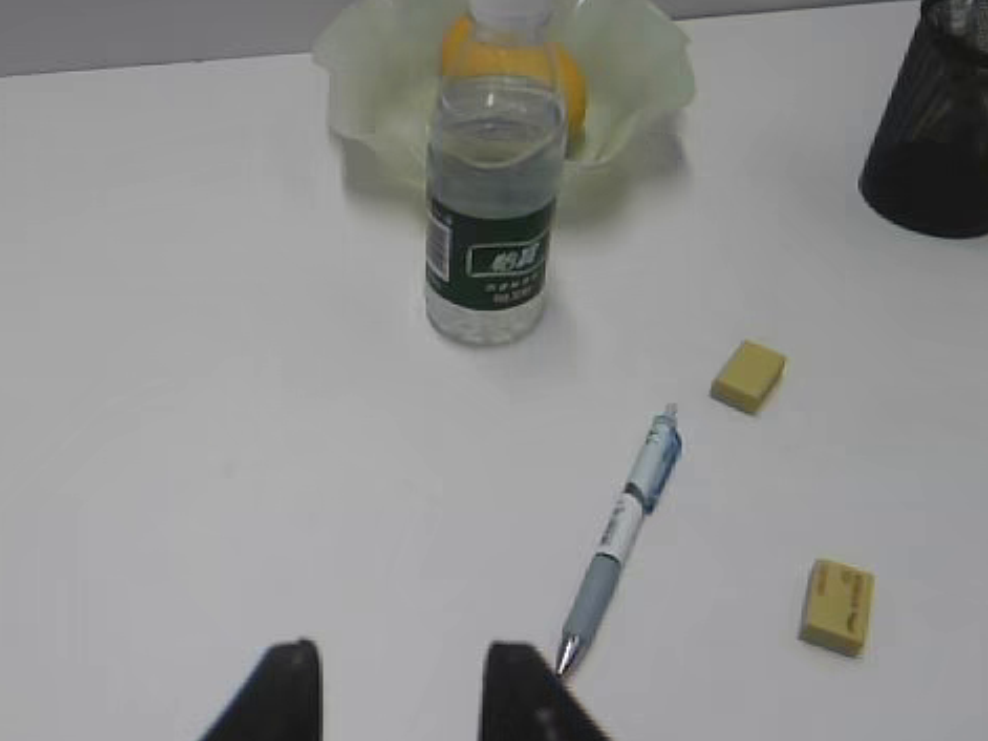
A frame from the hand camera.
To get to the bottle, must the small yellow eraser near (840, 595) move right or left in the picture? Left.
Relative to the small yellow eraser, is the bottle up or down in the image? Up.
